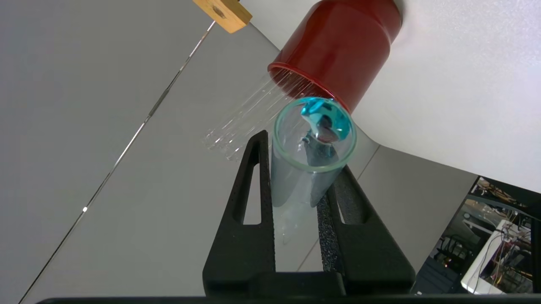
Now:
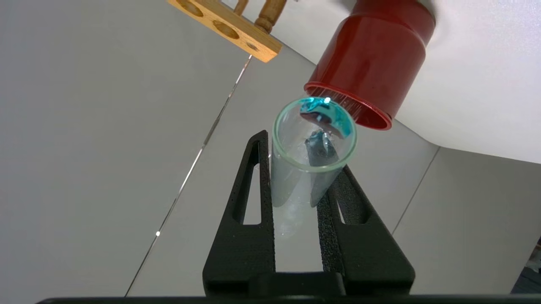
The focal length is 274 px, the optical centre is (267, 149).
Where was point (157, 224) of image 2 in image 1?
[85, 199]
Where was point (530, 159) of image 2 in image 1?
[452, 164]
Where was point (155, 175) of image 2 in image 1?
[86, 145]
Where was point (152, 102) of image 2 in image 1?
[89, 60]
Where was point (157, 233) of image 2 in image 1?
[84, 208]
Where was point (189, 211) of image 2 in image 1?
[125, 188]
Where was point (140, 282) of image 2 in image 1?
[58, 263]
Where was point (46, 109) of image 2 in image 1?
out of view
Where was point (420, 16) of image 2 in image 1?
[390, 13]
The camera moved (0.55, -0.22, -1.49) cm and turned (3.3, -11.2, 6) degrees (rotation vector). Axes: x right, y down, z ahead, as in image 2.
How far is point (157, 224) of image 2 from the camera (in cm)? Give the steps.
In image 1: (85, 199)
Lens distortion: small
With the camera's turn undone = (85, 199) rotated by (-3.3, 11.2, -6) degrees = (158, 224)
Shift in x = 158 − 157 = 1 px, too small to triangulate
Depth ≈ 43.0 cm
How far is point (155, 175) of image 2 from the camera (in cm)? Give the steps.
In image 1: (86, 145)
Lens distortion: small
With the camera's turn undone = (86, 145) rotated by (-3.3, 11.2, -6) degrees = (156, 175)
Shift in x = 156 − 155 = 1 px, too small to triangulate
Depth ≈ 41.6 cm
